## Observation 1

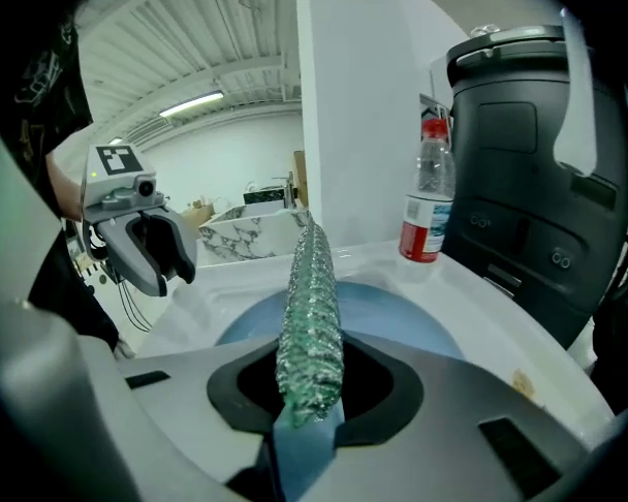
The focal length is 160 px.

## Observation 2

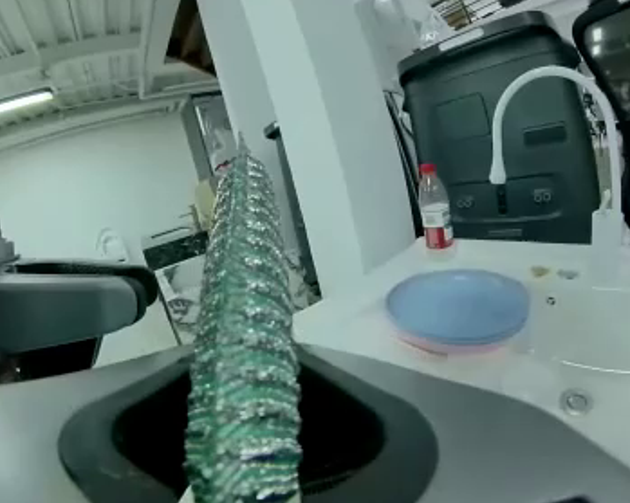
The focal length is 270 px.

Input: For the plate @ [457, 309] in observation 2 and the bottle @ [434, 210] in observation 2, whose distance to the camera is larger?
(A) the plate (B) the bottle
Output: B
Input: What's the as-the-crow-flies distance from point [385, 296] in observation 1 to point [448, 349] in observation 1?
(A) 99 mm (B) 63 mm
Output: A
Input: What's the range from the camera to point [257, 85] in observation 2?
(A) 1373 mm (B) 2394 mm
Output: A
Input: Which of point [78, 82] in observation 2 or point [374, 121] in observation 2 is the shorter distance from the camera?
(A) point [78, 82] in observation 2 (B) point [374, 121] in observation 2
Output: B
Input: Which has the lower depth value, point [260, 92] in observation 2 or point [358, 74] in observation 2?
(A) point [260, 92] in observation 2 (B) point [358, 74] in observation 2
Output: B
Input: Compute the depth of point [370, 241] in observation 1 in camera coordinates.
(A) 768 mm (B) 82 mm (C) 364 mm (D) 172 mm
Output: C
